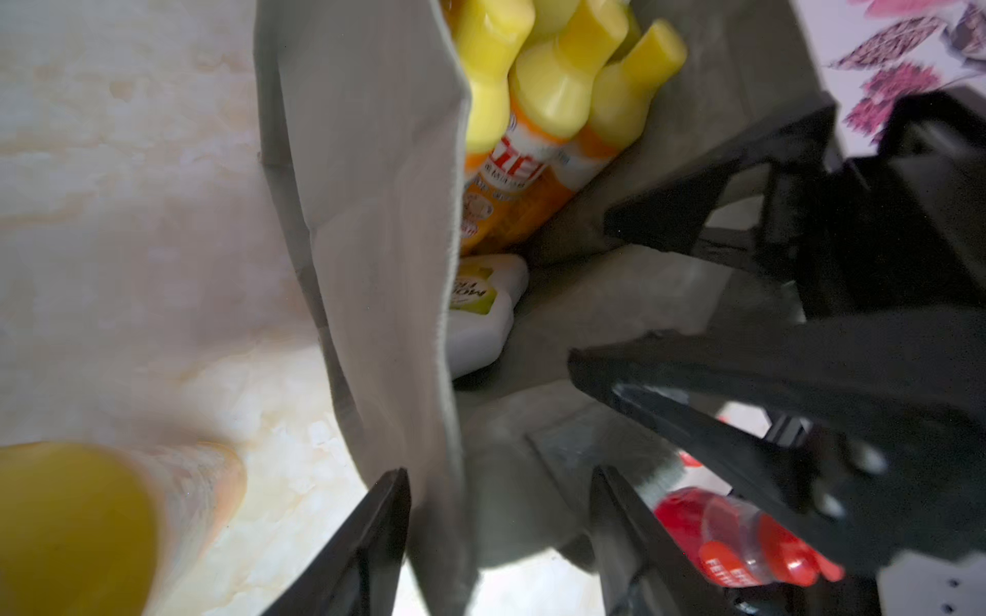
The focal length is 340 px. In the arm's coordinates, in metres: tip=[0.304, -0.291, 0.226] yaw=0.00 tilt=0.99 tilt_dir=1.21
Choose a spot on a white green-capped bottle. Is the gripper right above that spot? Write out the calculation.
White green-capped bottle: pixel (479, 315)
Where the gripper would land: (368, 476)
Error right in the picture ~ 0.033 m
Error up in the picture ~ 0.085 m
Picture right, in the arm's axes = (cos(yaw), sin(yaw)) = (cos(0.00), sin(0.00)) = (1.000, 0.000)
Picture up, in the arm's axes = (-sin(yaw), cos(yaw)) = (0.000, 1.000)
Move = error right * picture right + error up * picture up = 0.033 * (1.000, 0.000) + 0.085 * (0.000, 1.000) = (0.033, 0.085) m
Target = tip + move = (0.304, -0.291) + (0.033, 0.085) = (0.337, -0.206) m
Length of the move = sqrt(0.033**2 + 0.085**2) = 0.091 m
Lined up (within 0.02 m)? 0.091 >= 0.02, so no
